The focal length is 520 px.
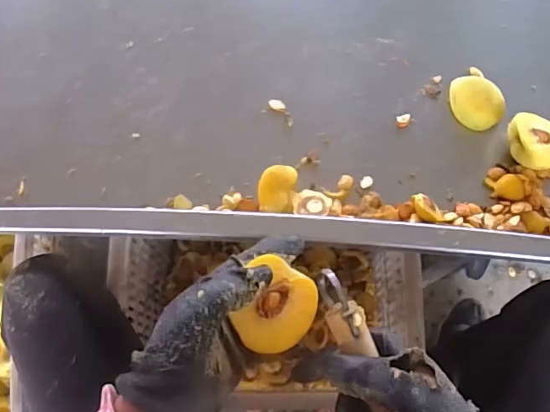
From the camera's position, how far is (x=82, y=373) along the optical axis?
1.303 feet

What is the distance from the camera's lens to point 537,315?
1.404ft

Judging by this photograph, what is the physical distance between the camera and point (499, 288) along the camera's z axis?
2.718ft

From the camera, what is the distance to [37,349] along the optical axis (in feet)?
1.275

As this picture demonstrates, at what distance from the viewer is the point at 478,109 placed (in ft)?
1.565

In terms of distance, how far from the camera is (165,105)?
1.662ft

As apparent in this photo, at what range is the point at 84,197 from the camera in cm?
47.8

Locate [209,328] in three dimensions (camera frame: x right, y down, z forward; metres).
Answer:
(-0.040, 0.075, 0.309)

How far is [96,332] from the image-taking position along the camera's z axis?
422 millimetres

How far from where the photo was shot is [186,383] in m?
0.303
